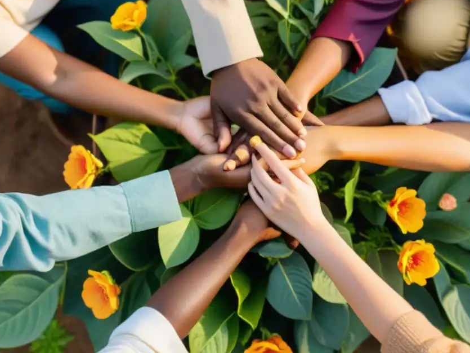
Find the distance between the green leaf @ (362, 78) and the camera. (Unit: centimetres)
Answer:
110 centimetres
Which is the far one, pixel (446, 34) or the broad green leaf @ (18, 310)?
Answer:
pixel (446, 34)
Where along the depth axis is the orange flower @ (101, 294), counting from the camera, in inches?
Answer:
38 inches
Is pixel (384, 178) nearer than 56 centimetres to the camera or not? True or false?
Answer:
false
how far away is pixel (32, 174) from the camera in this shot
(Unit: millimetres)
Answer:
1410 millimetres
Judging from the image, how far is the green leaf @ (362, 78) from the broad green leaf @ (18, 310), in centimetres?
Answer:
72 centimetres
